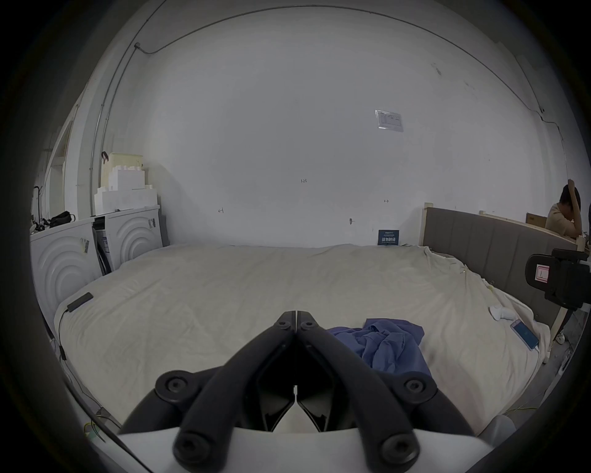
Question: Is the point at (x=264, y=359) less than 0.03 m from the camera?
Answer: No

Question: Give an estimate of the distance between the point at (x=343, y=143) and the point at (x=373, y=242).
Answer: ~0.757 m

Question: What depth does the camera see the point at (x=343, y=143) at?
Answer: ~1.096 m

